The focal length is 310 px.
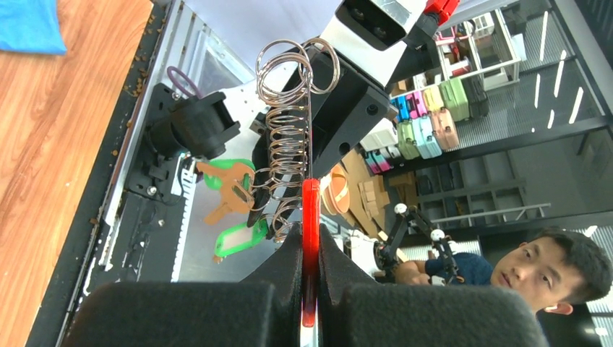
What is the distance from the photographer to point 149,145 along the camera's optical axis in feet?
1.559

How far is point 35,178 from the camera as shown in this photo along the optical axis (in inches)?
13.85

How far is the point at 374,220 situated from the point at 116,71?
3.313 metres

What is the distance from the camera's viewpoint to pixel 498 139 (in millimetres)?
3542

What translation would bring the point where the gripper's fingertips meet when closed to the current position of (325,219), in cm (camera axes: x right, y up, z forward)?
(4.1, -10.9, 78.5)

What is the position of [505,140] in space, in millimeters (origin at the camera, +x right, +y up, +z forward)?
(2181, 406, 3485)

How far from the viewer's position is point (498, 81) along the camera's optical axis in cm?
353.8

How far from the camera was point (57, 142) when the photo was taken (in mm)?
378

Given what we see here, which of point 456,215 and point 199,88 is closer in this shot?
point 199,88

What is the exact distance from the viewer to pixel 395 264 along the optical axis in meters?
1.017

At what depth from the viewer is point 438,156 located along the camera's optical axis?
12.357 ft

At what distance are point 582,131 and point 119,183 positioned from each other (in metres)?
4.141

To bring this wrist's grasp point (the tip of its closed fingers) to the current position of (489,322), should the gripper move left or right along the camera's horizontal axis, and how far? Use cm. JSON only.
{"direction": "right", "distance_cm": 1.9}

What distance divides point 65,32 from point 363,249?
0.872 meters

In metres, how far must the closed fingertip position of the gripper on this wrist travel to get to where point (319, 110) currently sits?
0.101

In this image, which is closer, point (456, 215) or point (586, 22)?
point (586, 22)

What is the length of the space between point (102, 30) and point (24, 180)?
0.249m

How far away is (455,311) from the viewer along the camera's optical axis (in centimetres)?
3.2

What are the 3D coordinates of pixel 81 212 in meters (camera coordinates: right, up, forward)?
(-0.299, -0.047, 0.398)

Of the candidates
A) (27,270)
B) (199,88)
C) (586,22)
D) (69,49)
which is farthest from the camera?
(586,22)

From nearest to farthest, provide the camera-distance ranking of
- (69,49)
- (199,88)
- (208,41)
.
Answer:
(69,49), (199,88), (208,41)

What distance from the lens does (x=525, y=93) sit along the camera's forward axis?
11.462ft

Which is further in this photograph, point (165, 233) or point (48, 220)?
point (165, 233)

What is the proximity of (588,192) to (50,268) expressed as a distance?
4388 mm

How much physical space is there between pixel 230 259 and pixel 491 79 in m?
3.872

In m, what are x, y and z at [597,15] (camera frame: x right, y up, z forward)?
(2.848, 1.609, 3.086)

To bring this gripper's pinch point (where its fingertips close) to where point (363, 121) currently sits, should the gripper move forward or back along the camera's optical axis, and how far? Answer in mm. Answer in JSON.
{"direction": "forward", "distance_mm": 67}
